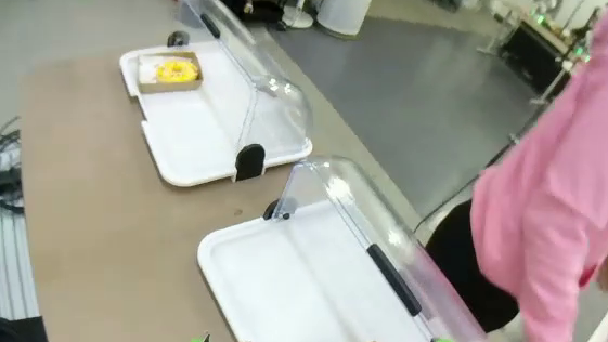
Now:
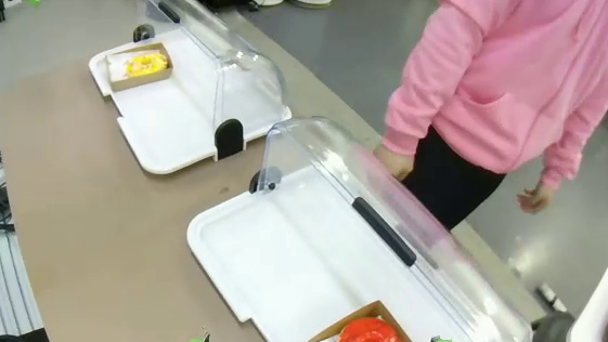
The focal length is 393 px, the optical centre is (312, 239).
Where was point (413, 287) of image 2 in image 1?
[410, 334]
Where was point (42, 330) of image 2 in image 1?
[38, 319]
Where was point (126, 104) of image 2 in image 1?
[152, 109]
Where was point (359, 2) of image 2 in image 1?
[385, 38]
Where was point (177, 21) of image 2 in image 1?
[217, 36]
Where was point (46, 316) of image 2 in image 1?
[45, 308]
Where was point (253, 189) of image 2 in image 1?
[267, 217]
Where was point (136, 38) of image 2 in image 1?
[169, 43]
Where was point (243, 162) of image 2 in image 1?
[259, 187]
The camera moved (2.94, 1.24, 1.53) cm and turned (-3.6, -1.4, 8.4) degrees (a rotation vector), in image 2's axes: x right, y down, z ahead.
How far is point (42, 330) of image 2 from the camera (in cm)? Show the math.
In image 1: (38, 319)
Lens distortion: too large to triangulate
Depth by eye: about 57.6 cm
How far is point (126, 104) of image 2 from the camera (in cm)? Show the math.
In image 1: (152, 109)
Lens distortion: too large to triangulate
Depth by eye: about 71.5 cm
